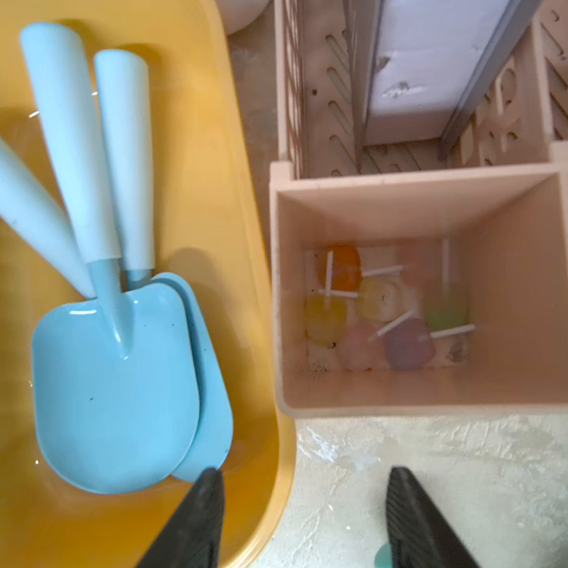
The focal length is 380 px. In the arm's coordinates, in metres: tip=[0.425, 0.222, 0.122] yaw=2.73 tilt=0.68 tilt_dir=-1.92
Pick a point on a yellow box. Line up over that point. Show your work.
Yellow box: pixel (1, 544)
Going straight down, the gripper lands at: (316, 435)
Gap right in the image ≈ -0.133 m
Gap up in the image ≈ -0.037 m
Image right, in the arm's axes = (cos(yaw), sin(yaw)) = (cos(2.73), sin(2.73)) = (-0.916, 0.400)
Image up, in the arm's axes = (-sin(yaw), cos(yaw)) = (-0.400, -0.916)
Move = gap right × image right + gap up × image up = -0.133 × (-0.916, 0.400) + (-0.037) × (-0.400, -0.916) = (0.137, -0.019) m
New position = tip + move = (0.425, 0.222) + (0.137, -0.019) = (0.562, 0.203) m
Length of the move = √(0.137² + (-0.019)²) = 0.138 m
Lined up to begin with (within 0.02 m)? 0.138 ≥ 0.02, so no
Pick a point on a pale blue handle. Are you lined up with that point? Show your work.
Pale blue handle: pixel (119, 68)
Going straight down, the gripper lands at: (316, 435)
Gap right in the image ≈ -0.092 m
Gap up in the image ≈ 0.160 m
Image right, in the arm's axes = (cos(yaw), sin(yaw)) = (cos(2.73), sin(2.73)) = (-0.916, 0.400)
Image up, in the arm's axes = (-sin(yaw), cos(yaw)) = (-0.400, -0.916)
Move = gap right × image right + gap up × image up = -0.092 × (-0.916, 0.400) + 0.160 × (-0.400, -0.916) = (0.020, -0.183) m
New position = tip + move = (0.425, 0.222) + (0.020, -0.183) = (0.445, 0.039) m
Length of the move = √(0.020² + (-0.183)²) = 0.184 m
Lined up (within 0.02 m)? 0.184 ≥ 0.02, so no
